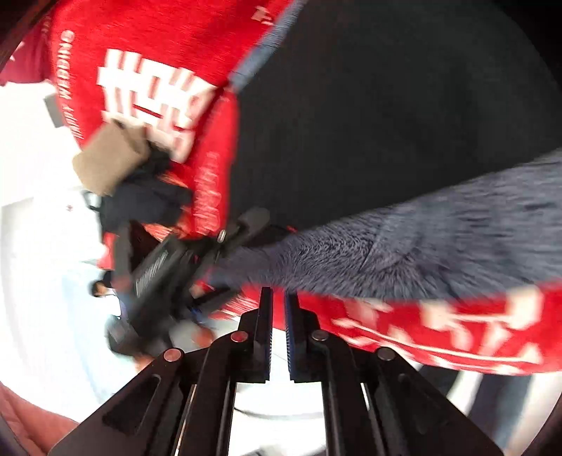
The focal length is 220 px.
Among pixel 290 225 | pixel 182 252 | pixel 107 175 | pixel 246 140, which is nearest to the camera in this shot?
pixel 182 252

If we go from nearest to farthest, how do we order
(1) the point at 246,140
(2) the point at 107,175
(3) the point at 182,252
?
(3) the point at 182,252
(1) the point at 246,140
(2) the point at 107,175

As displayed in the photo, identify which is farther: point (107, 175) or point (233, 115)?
point (107, 175)

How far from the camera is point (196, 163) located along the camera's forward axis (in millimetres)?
551

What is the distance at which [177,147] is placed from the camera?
1.918 feet

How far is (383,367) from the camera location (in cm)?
6.1

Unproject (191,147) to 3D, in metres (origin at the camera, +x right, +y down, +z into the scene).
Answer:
(-0.252, -0.274, 0.571)

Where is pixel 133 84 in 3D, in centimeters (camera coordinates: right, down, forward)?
(-36.1, -39.3, 35.2)

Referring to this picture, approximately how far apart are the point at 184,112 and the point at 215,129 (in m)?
0.13

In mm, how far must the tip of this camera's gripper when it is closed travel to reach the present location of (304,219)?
78

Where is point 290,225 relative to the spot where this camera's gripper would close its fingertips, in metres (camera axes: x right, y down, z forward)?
(0.013, -0.049, 0.068)

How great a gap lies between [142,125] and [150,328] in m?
0.61

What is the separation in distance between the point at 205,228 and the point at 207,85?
1.112 feet

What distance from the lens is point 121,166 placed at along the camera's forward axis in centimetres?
49.0

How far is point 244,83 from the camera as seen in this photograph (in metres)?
0.30

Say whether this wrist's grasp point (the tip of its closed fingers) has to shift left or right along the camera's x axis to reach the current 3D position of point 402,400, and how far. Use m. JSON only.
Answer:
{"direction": "right", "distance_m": 0.039}

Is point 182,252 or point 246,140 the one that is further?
point 246,140

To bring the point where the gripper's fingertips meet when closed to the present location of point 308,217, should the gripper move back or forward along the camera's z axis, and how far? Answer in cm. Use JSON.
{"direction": "forward", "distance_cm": 4.7}

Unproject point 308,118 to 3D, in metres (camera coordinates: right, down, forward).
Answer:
(0.029, -0.106, 0.167)

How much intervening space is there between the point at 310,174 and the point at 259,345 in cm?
13.7

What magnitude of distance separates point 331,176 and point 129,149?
594mm

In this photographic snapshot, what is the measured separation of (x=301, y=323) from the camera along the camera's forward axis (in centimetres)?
9.4

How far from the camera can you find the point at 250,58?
0.28 m

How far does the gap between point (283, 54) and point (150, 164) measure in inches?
20.76

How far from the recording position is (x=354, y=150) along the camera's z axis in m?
0.13

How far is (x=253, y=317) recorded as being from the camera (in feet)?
0.33

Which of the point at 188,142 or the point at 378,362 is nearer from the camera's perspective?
the point at 378,362
